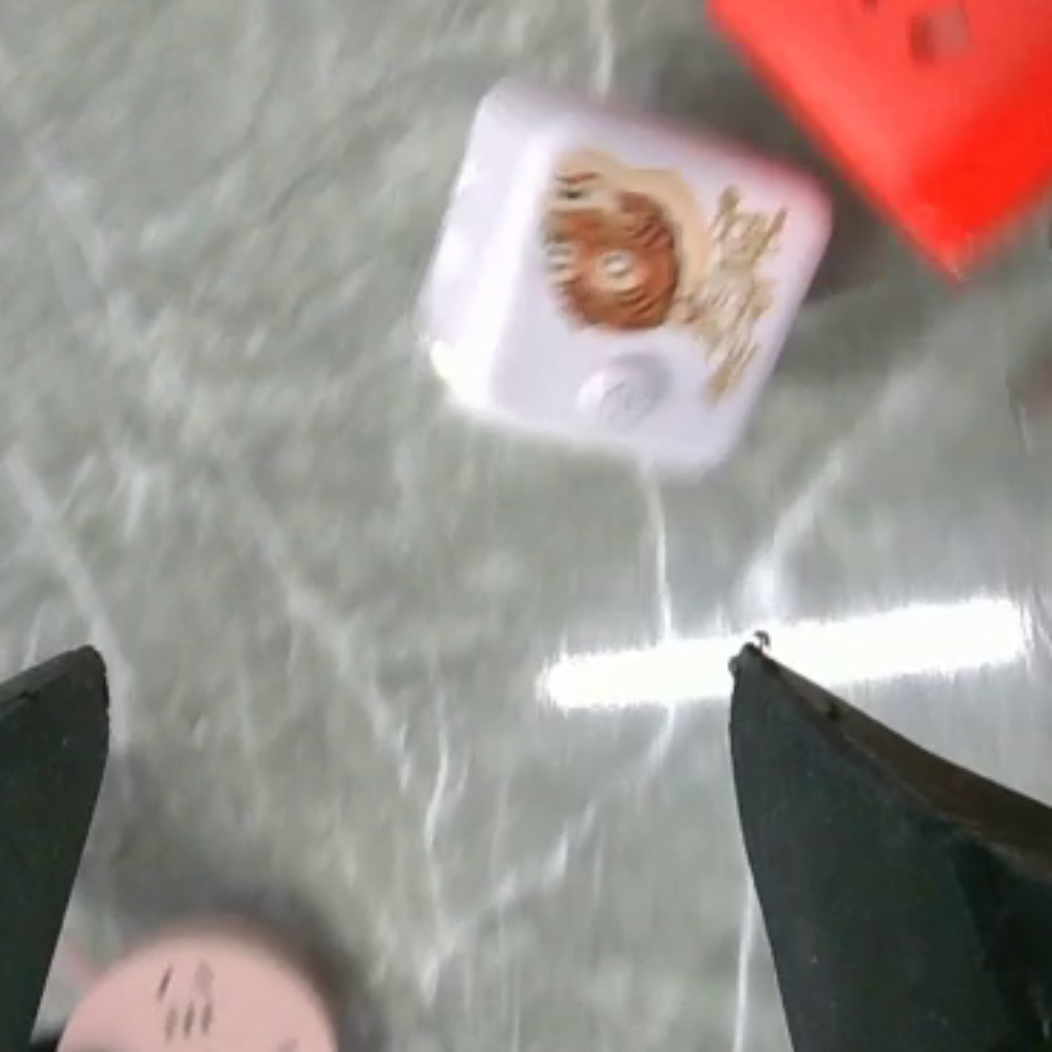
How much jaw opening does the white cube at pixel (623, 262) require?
about 6.3 cm

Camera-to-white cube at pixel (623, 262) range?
about 19.2 cm

